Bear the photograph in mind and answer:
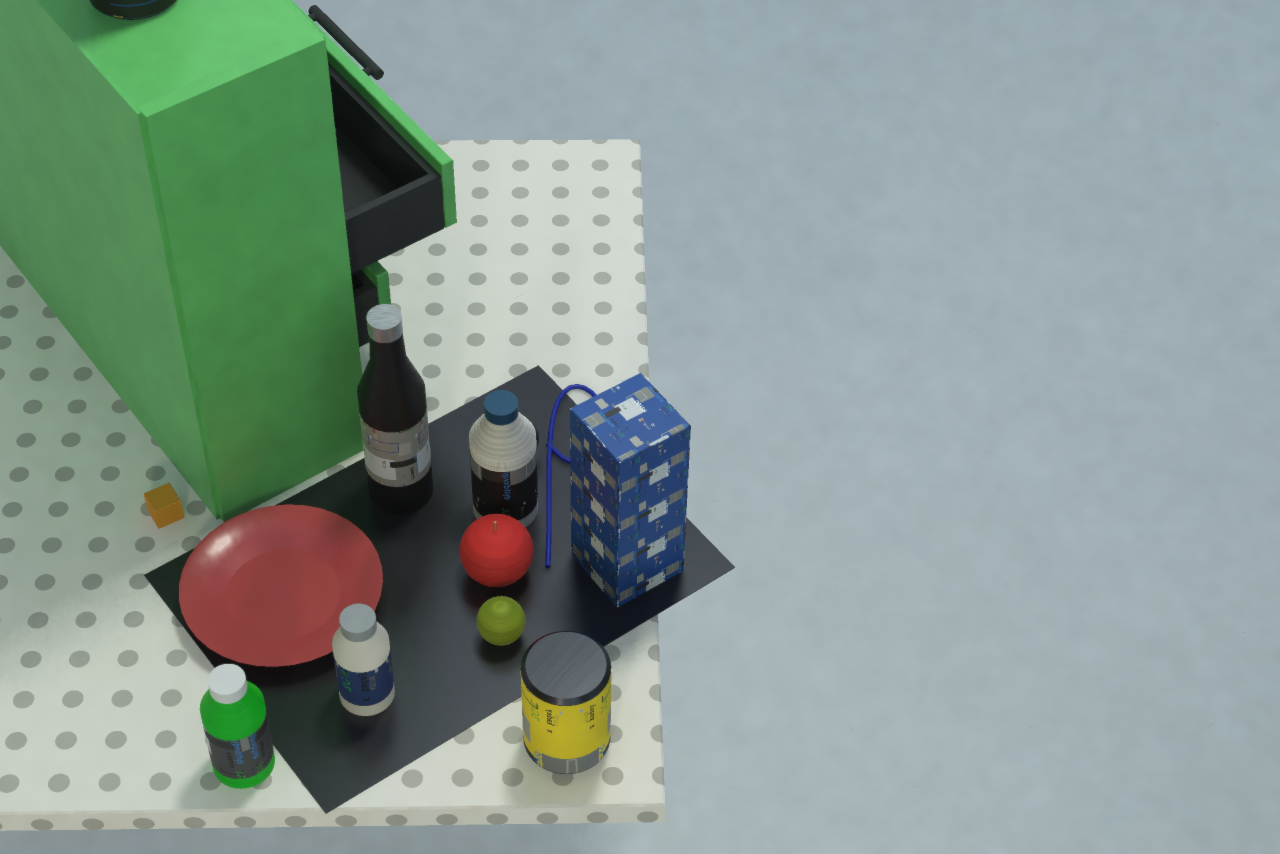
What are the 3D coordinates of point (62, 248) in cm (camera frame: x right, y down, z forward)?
(-53.3, -16.5, 210.4)

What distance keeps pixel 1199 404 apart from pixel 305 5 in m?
1.636

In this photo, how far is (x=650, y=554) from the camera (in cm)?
200.3

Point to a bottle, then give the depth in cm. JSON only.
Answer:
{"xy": [236, 728], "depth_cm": 183.7}

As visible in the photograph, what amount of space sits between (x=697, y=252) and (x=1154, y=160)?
76.7cm

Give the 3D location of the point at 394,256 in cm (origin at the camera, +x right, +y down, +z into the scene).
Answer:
(-24.9, -17.3, 231.6)

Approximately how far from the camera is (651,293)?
3.430 metres

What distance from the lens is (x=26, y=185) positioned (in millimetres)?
2109

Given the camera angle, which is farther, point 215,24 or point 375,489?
point 375,489

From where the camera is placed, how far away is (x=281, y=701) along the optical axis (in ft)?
6.421

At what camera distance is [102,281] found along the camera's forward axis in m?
2.037

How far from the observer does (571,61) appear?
3.780 metres

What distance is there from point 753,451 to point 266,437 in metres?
1.284

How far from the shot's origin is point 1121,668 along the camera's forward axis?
299.4 centimetres

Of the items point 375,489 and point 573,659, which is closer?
point 573,659

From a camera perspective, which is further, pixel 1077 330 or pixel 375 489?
pixel 1077 330

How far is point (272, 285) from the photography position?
1.922 meters

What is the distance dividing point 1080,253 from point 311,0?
1.368m
